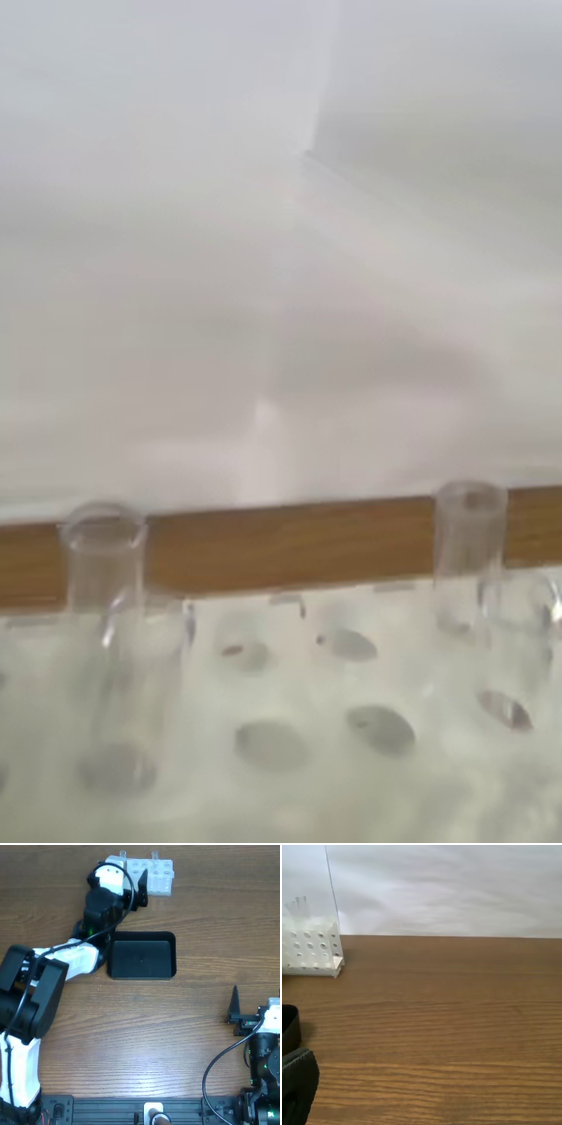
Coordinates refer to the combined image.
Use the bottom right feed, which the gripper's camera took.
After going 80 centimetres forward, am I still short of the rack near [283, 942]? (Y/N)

N

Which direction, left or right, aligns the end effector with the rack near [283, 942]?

Left

